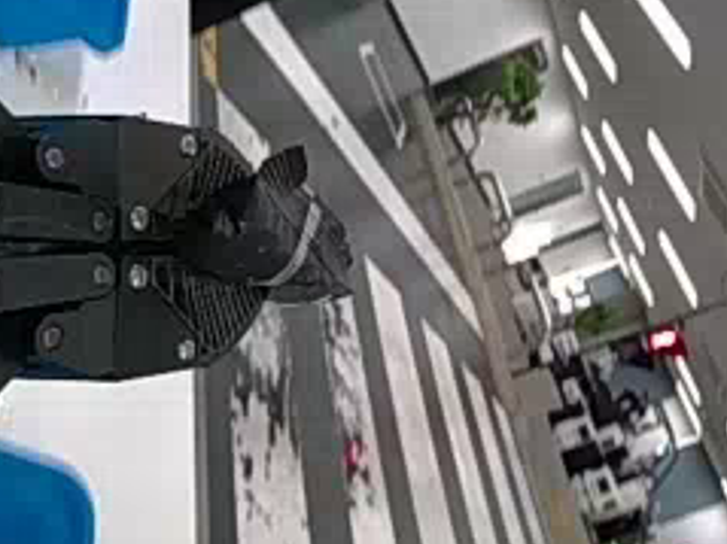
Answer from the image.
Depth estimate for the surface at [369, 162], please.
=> The photo places the surface at [369, 162] at a depth of 16.9 feet.
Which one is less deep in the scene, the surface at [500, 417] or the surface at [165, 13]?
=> Looking at the surface at [500, 417] and the surface at [165, 13], the camera sits closer to the surface at [165, 13].
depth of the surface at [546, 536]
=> The camera sees the surface at [546, 536] at a depth of 20.3 feet.
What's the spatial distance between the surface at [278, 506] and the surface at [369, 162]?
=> A string stretched from the surface at [278, 506] to the surface at [369, 162] would measure 11.2 feet.
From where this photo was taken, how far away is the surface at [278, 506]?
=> From the viewpoint of this photo, the surface at [278, 506] is 7.0 feet away.
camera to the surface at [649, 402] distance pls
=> The surface at [649, 402] is at a depth of 33.0 feet.
